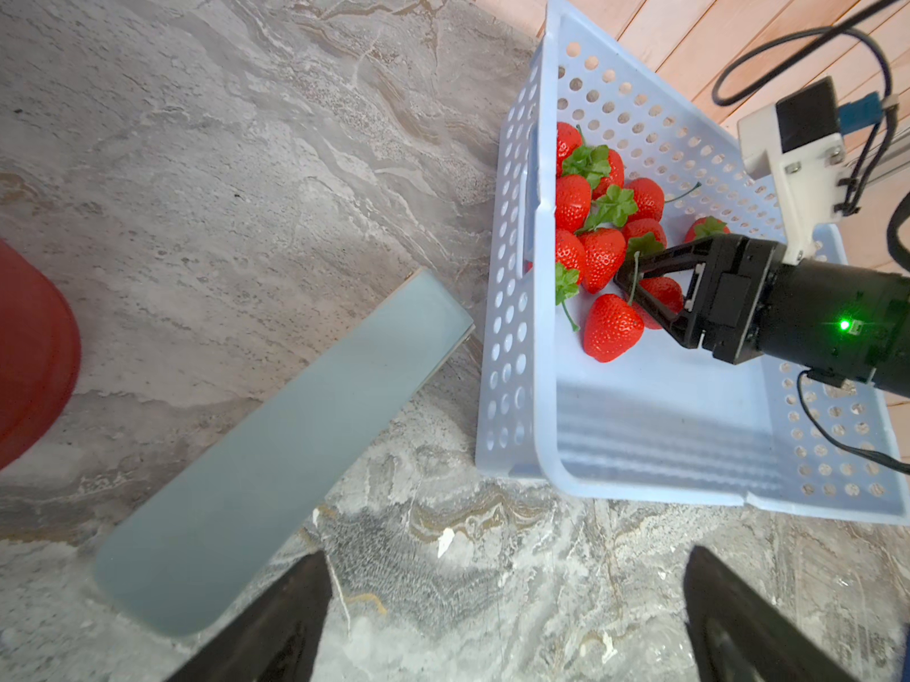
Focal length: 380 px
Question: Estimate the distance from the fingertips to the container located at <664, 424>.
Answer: I estimate 9.0 in.

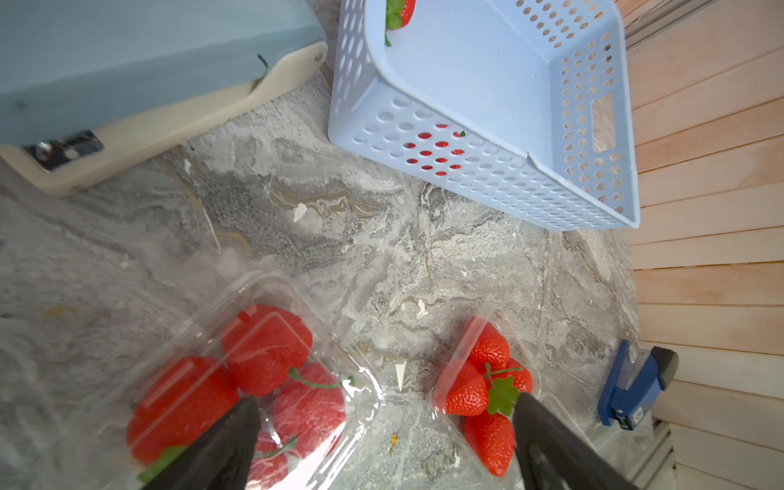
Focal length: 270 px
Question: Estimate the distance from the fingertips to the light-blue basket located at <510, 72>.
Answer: I estimate 14.5 in.

